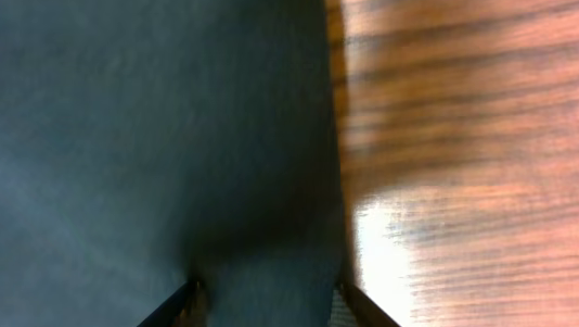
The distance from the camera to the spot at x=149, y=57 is 3.6 inches.
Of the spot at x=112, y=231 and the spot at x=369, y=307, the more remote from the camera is the spot at x=112, y=231.
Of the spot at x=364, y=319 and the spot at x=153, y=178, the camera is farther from the spot at x=153, y=178.
